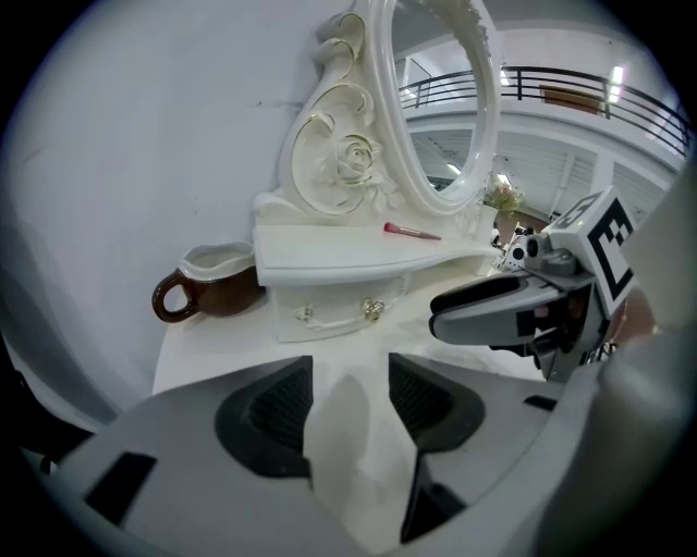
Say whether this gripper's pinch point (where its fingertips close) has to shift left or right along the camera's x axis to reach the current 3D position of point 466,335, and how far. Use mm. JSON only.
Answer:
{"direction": "right", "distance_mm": 79}

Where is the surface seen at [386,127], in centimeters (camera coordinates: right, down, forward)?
(5.4, -21.9, 18.4)

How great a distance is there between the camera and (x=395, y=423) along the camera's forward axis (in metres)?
0.099

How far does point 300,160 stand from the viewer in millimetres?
165

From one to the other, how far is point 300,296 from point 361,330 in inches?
3.52

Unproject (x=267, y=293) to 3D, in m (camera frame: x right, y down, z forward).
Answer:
(-0.106, 0.019, 0.201)

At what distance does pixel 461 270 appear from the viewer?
0.447m

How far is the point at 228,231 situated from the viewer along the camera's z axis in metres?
0.189

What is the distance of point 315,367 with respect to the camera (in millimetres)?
137

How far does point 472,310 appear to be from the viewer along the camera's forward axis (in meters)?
0.103

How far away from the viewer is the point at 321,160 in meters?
0.180

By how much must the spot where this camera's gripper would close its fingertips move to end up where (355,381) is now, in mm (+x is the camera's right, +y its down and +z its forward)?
(-2, 37, 20)

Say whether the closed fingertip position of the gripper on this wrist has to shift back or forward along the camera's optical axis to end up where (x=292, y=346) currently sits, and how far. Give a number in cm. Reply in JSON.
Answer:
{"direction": "forward", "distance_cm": 4.2}

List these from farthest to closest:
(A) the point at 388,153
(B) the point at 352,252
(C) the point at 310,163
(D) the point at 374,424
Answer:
1. (A) the point at 388,153
2. (C) the point at 310,163
3. (B) the point at 352,252
4. (D) the point at 374,424

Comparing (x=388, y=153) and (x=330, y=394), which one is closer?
(x=330, y=394)

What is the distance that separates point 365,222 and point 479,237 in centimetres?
58.1

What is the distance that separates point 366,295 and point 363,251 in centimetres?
4.4

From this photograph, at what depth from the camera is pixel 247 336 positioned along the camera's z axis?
0.150 metres

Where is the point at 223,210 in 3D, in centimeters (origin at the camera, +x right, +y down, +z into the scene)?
(-16.2, -8.9, 17.4)

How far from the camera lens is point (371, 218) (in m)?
0.267

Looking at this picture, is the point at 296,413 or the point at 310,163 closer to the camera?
the point at 296,413

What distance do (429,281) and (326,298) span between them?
283 mm

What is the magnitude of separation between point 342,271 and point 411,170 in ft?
0.807

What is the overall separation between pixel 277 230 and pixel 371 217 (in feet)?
0.517

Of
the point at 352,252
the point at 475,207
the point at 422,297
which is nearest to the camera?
the point at 352,252

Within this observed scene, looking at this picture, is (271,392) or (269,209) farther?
(269,209)

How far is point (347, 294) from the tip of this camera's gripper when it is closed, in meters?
0.057
